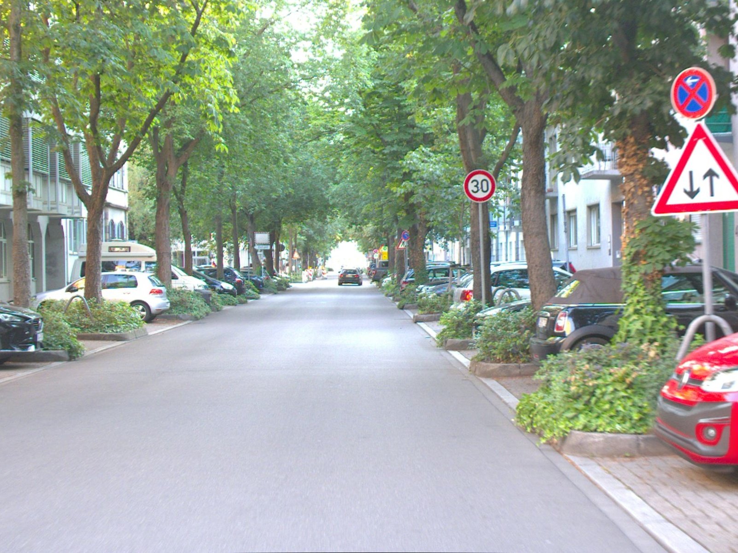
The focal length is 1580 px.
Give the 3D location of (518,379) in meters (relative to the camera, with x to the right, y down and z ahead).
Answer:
(1.94, 1.33, 20.63)

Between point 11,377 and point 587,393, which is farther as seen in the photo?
point 11,377

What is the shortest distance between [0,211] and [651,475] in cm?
4116

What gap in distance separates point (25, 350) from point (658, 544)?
1761 cm

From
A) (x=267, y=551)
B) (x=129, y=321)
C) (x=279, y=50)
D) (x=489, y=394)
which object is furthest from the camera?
(x=279, y=50)

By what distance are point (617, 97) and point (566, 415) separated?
9.22 feet

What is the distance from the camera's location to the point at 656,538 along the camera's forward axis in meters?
8.81

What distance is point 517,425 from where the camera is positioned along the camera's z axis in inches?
582

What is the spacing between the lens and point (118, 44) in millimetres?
25836

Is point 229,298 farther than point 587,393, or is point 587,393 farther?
point 229,298

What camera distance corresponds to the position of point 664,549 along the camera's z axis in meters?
8.49

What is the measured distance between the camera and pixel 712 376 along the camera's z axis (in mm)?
10399

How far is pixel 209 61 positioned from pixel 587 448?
22.8 metres

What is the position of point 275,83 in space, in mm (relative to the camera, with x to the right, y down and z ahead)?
(-2725, -5600, 46117)

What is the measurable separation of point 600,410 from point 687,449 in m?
2.01

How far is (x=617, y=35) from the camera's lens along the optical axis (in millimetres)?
13334

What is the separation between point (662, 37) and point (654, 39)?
0.80 meters

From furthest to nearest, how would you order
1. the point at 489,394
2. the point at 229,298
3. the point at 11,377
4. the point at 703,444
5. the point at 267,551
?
the point at 229,298 > the point at 11,377 > the point at 489,394 > the point at 703,444 > the point at 267,551

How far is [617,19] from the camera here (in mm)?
13646

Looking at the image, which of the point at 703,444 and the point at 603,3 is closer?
the point at 703,444

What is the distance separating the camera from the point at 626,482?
10984mm

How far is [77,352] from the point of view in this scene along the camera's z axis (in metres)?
26.9

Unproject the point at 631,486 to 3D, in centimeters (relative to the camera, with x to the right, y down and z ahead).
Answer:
(178, 142, 1072)
